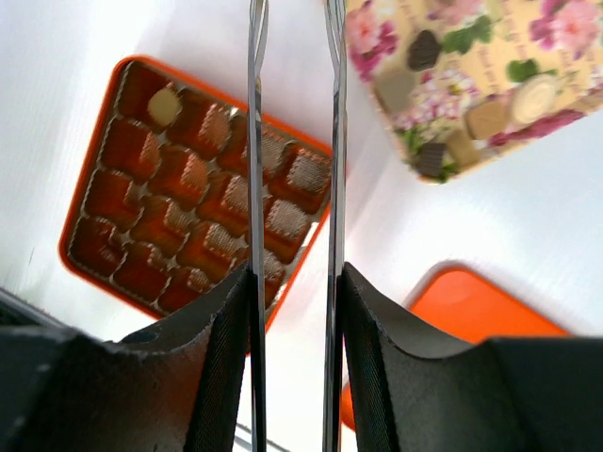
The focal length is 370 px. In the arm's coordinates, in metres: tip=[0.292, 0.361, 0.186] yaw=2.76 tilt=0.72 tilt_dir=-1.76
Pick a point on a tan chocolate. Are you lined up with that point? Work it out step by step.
Tan chocolate: at (486, 120)
Where the gripper would land if it went straight down: (326, 225)
Gap right in the image ≈ 0.111 m
Gap up in the image ≈ 0.075 m
Image right, in the arm's axes = (cos(yaw), sin(yaw)) = (cos(2.76), sin(2.76)) = (-0.928, 0.372)
Image up, in the arm's axes = (-sin(yaw), cos(yaw)) = (-0.372, -0.928)
Move = gap right * image right + gap up * image up = 0.111 * (-0.928, 0.372) + 0.075 * (-0.372, -0.928) = (-0.131, -0.028) m
New position = tip + move = (0.292, 0.361) + (-0.131, -0.028) = (0.161, 0.333) m
Distance to move = sqrt((-0.131)^2 + (-0.028)^2) = 0.134 m
Lined up (within 0.02 m)? 0.134 >= 0.02, so no
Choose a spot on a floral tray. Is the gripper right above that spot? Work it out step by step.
Floral tray: at (499, 44)
Where the gripper would land if it went straight down: (326, 225)
Gap right in the image ≈ 0.118 m
Gap up in the image ≈ 0.128 m
Image right, in the arm's axes = (cos(yaw), sin(yaw)) = (cos(2.76), sin(2.76)) = (-0.928, 0.372)
Image up, in the arm's axes = (-sin(yaw), cos(yaw)) = (-0.372, -0.928)
Move = gap right * image right + gap up * image up = 0.118 * (-0.928, 0.372) + 0.128 * (-0.372, -0.928) = (-0.157, -0.075) m
New position = tip + move = (0.292, 0.361) + (-0.157, -0.075) = (0.135, 0.286) m
Distance to move = sqrt((-0.157)^2 + (-0.075)^2) = 0.174 m
Lined up (within 0.02 m)? 0.174 >= 0.02, so no
